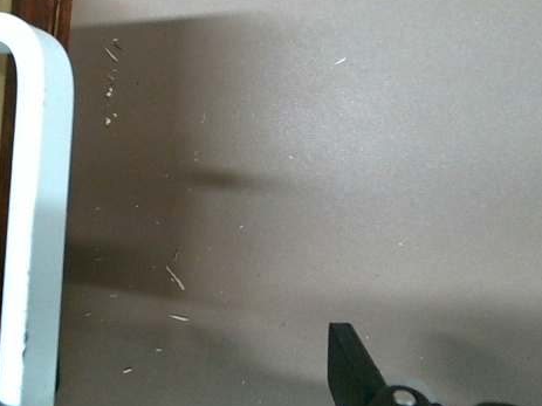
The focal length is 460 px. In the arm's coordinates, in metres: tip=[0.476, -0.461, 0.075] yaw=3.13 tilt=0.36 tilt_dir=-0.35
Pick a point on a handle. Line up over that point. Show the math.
Handle: at (36, 232)
Spot straight below the gripper: (261, 283)
Gap right in the image: about -0.012 m
Gap up in the image: about 0.046 m
Image right, in the arm's axes = (cos(yaw), sin(yaw)) = (cos(3.13), sin(3.13)) = (-1.000, 0.012)
Image up, in the arm's axes = (-sin(yaw), cos(yaw)) = (-0.012, -1.000)
Move = gap right * image right + gap up * image up = -0.012 * (-1.000, 0.012) + 0.046 * (-0.012, -1.000) = (0.011, -0.046) m
New position = tip + move = (0.476, -0.461) + (0.011, -0.046) = (0.487, -0.507) m
Length of the move = sqrt(0.011^2 + (-0.046)^2) = 0.047 m
Already lined up (within 0.02 m)? 0.047 >= 0.02, so no
